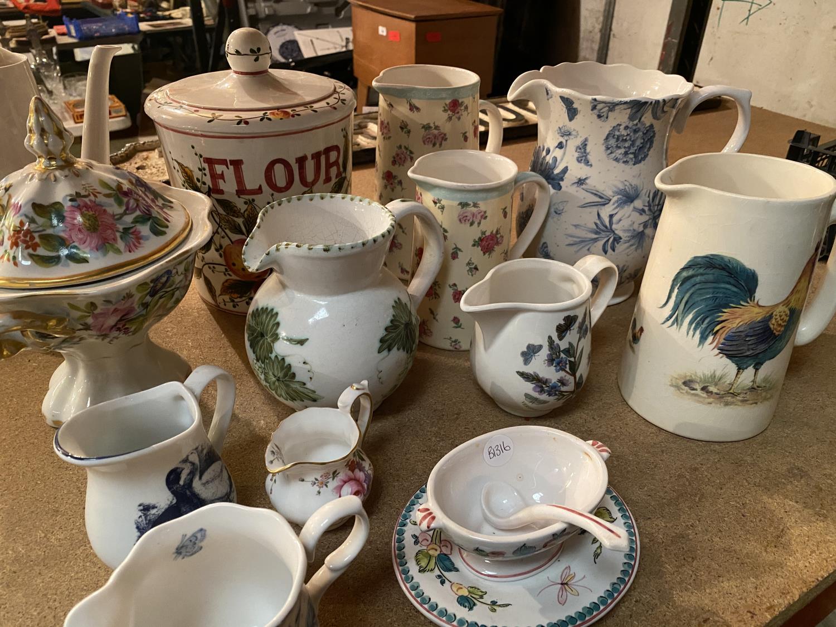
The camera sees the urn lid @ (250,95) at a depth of sixty-six centimetres.
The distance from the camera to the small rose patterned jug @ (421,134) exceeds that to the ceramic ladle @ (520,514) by twenty-three centimetres.
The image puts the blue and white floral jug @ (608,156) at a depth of sixty-nine centimetres.
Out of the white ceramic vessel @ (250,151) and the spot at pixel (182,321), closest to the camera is the white ceramic vessel @ (250,151).
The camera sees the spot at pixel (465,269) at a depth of sixty-eight centimetres.
